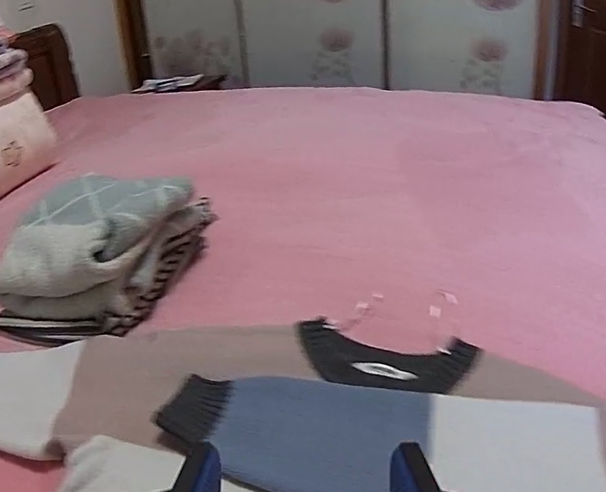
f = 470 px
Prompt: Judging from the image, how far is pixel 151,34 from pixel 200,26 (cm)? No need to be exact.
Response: Roughly 33cm.

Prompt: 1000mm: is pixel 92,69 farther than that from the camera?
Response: yes

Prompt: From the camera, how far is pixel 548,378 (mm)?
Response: It's 381mm away.

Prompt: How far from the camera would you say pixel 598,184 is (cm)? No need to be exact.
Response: 78cm or so.

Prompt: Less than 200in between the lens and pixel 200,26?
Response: yes

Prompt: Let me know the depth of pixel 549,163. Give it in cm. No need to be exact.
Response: Roughly 87cm from the viewpoint.

